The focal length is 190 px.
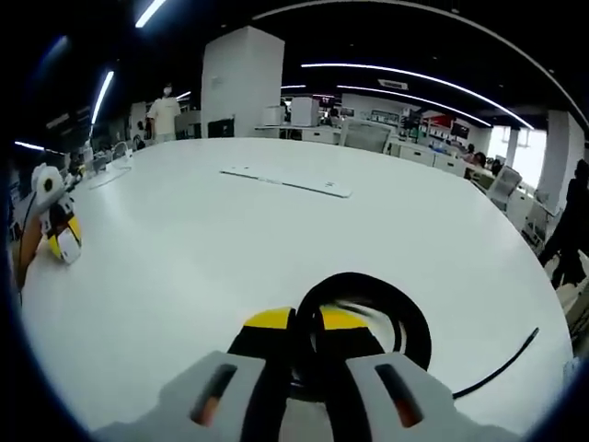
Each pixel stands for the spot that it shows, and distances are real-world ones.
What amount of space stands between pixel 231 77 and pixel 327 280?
10.678 ft

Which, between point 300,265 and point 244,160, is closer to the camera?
point 300,265

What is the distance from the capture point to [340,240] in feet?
0.674

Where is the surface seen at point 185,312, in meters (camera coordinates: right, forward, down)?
(-0.087, 0.112, 0.065)

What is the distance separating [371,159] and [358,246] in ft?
1.790

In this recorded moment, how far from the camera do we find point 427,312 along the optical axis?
0.122m

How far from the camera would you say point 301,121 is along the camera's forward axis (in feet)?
7.437

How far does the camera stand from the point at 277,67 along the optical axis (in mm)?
2631

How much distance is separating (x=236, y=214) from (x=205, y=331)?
166 millimetres

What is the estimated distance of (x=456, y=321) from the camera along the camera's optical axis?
10.9 centimetres

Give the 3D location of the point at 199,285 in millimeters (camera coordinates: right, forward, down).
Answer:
(-86, 137, 51)

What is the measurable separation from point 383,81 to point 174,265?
6.171m

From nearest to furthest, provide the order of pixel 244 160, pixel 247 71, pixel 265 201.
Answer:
pixel 265 201 → pixel 244 160 → pixel 247 71

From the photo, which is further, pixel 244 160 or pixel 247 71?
pixel 247 71

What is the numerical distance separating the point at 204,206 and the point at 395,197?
0.323 metres

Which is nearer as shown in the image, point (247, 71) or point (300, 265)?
point (300, 265)

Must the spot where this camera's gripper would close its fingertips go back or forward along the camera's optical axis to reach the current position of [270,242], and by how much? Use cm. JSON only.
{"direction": "forward", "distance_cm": 6.8}

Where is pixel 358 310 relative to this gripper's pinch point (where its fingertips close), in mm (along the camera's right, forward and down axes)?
(28, 1, 8)

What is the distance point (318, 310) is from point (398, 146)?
2.231m

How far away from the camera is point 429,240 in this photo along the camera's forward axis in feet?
0.698

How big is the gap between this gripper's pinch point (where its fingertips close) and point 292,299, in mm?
22

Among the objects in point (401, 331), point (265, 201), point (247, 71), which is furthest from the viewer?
point (247, 71)

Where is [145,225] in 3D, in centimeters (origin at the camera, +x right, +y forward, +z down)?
(-22.2, 20.5, 0.2)

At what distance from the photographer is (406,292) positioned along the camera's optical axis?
0.467 ft

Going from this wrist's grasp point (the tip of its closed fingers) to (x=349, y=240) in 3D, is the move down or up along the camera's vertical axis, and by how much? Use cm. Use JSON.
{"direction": "up", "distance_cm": 3.7}

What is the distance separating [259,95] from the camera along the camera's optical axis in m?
2.565

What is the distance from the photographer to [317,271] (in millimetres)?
164
